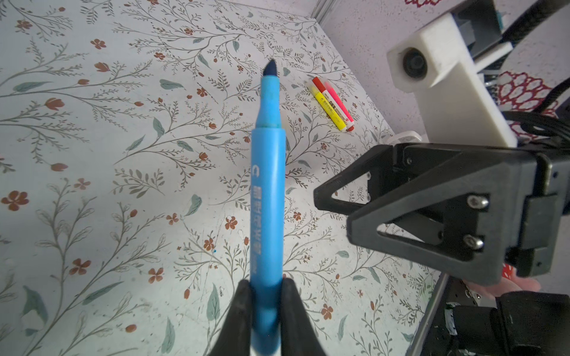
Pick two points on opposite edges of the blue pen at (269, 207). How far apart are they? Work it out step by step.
Actual size ≈ 1.4 cm
Endpoints: (250, 207), (284, 207)
Size in pixels = 284 - 250 = 34 px
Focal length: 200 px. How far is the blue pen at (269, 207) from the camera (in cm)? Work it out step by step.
Depth = focal length · actual size / size in pixels = 200 · 1.4 / 34 = 8.2 cm
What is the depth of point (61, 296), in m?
0.167
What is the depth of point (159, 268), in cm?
20.5
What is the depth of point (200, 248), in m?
0.229
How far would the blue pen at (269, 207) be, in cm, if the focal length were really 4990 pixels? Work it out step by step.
Depth = focal length · actual size / size in pixels = 4990 · 1.4 / 34 = 205.5 cm
